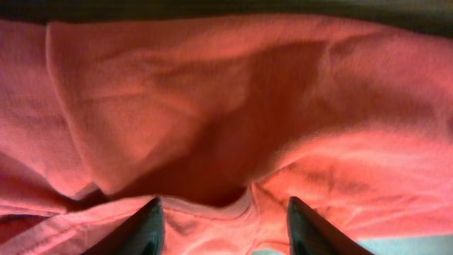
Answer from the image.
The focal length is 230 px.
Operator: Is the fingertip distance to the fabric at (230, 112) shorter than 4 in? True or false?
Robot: True
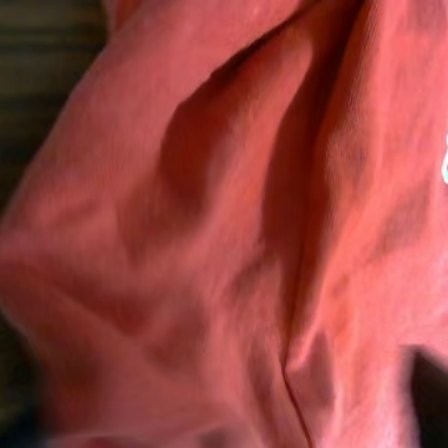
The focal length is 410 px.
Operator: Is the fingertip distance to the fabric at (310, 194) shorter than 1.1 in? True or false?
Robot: False
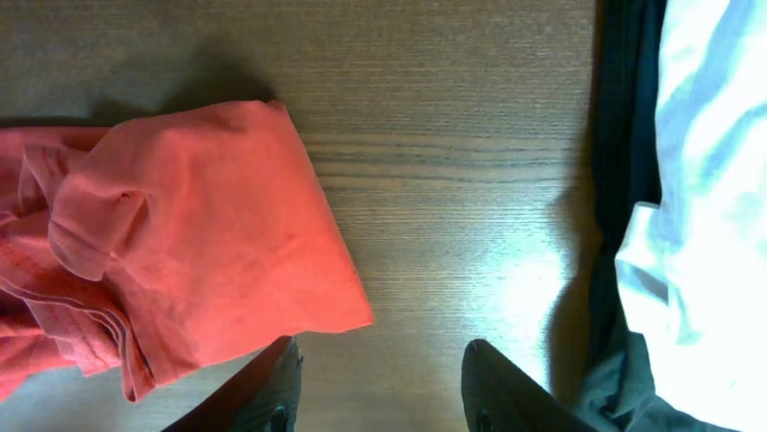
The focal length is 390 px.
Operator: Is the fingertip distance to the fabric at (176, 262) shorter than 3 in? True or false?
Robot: False
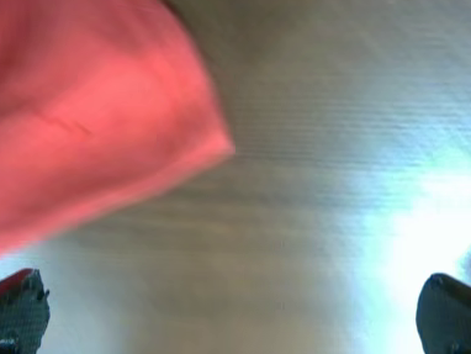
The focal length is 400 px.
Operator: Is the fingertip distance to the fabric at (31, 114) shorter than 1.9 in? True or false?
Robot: False
